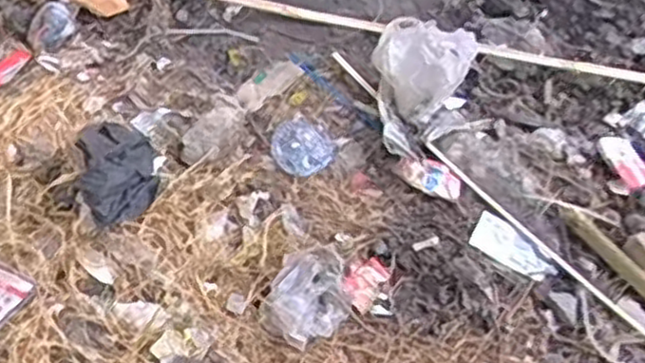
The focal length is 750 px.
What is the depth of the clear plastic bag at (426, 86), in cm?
113.0
